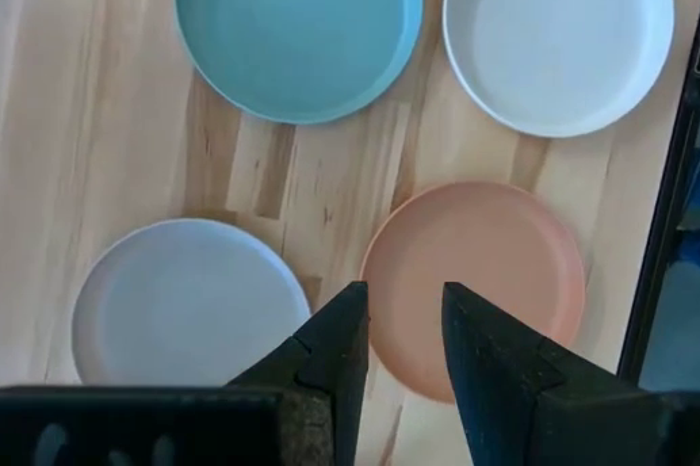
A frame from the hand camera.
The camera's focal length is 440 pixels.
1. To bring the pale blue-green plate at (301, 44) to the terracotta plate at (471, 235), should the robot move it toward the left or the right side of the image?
Right.
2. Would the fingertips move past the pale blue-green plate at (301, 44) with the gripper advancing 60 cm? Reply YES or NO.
YES.
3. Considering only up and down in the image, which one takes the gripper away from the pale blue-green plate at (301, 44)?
Down.
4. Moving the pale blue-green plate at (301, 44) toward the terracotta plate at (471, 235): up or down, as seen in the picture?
Down.
